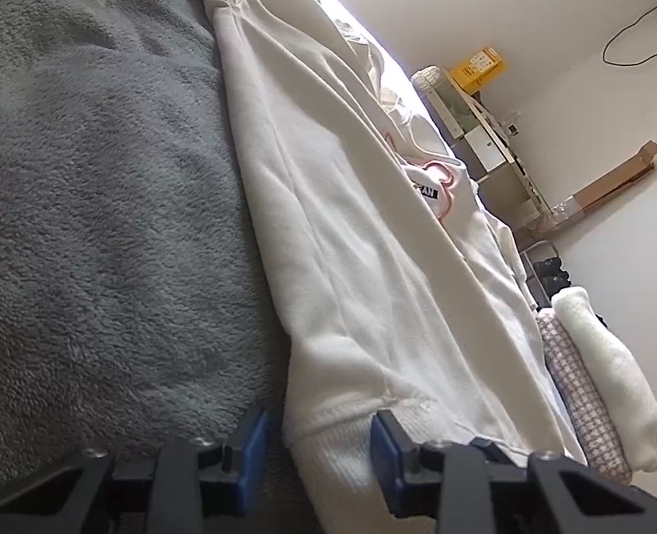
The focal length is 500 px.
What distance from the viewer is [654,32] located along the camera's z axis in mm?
2306

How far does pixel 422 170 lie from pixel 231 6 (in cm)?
27.2

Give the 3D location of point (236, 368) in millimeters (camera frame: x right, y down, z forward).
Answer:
(-30, 34, 161)

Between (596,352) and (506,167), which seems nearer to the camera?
(596,352)

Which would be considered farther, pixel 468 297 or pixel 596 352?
pixel 596 352

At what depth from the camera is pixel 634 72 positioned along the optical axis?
231.2cm

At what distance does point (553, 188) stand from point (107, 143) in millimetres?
2544

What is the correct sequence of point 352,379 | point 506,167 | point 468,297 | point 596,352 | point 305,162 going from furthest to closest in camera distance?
1. point 506,167
2. point 596,352
3. point 468,297
4. point 305,162
5. point 352,379

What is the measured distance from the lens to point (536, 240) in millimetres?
2229

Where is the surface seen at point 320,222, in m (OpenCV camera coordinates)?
(-0.004, -0.021, 0.229)

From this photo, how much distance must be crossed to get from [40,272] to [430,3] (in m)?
2.59

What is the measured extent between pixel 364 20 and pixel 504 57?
2.686ft

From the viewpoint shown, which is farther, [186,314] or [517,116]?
[517,116]

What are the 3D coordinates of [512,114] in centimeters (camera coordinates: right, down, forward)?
(106.7, -89.8, 266.9)

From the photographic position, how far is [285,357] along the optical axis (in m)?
0.18

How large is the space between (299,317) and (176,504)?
4.51 inches

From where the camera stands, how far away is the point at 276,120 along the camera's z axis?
0.907 feet

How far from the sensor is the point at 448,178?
552 millimetres

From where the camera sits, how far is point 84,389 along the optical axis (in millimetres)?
114

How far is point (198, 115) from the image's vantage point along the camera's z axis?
0.771 ft

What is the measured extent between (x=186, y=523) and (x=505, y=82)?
296.4 centimetres

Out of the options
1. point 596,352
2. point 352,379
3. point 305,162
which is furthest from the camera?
point 596,352

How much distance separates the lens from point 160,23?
0.27 metres
